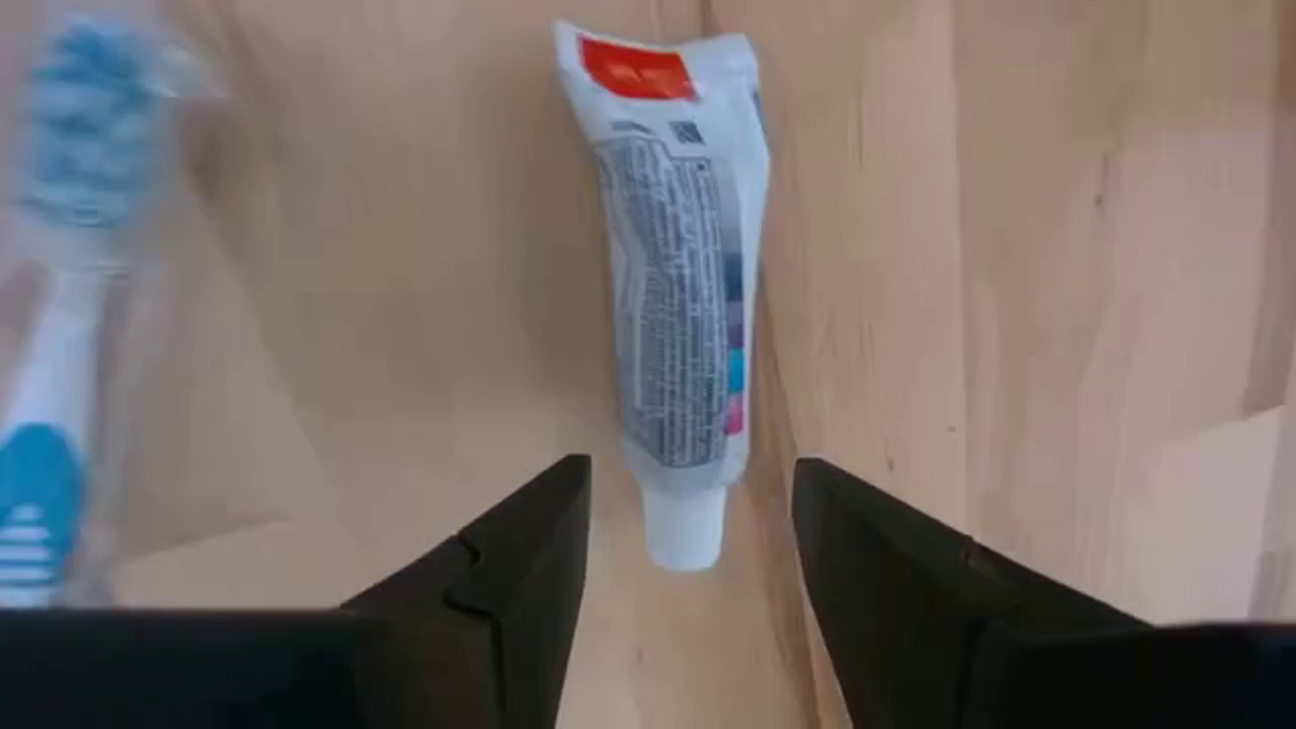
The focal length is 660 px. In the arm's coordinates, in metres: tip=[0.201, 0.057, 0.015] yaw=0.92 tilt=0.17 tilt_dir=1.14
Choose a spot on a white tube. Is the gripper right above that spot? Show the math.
White tube: at (663, 100)
Spot straight below the gripper: (692, 455)
Gap right in the image ≈ -0.005 m
Gap up in the image ≈ 0.061 m
Image right, in the arm's axes = (cos(yaw), sin(yaw)) = (cos(0.92), sin(0.92)) = (0.606, 0.796)
Image up, in the arm's axes = (-sin(yaw), cos(yaw)) = (-0.796, 0.606)
Move = gap right * image right + gap up * image up = -0.005 * (0.606, 0.796) + 0.061 * (-0.796, 0.606) = (-0.052, 0.033) m
New position = tip + move = (0.201, 0.057) + (-0.052, 0.033) = (0.149, 0.090) m
Distance to move = sqrt((-0.052)^2 + 0.033^2) = 0.062 m
Lined up (within 0.02 m)? 0.062 >= 0.02, so no
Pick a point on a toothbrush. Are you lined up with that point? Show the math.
Toothbrush: at (88, 152)
Spot straight below the gripper: (692, 455)
Gap right in the image ≈ -0.091 m
Gap up in the image ≈ 0.052 m
Image right, in the arm's axes = (cos(yaw), sin(yaw)) = (cos(0.92), sin(0.92)) = (0.606, 0.796)
Image up, in the arm's axes = (-sin(yaw), cos(yaw)) = (-0.796, 0.606)
Move = gap right * image right + gap up * image up = -0.091 * (0.606, 0.796) + 0.052 * (-0.796, 0.606) = (-0.097, -0.041) m
New position = tip + move = (0.201, 0.057) + (-0.097, -0.041) = (0.104, 0.016) m
Distance to move = sqrt((-0.097)^2 + (-0.041)^2) = 0.105 m
Lined up (within 0.02 m)? 0.105 >= 0.02, so no
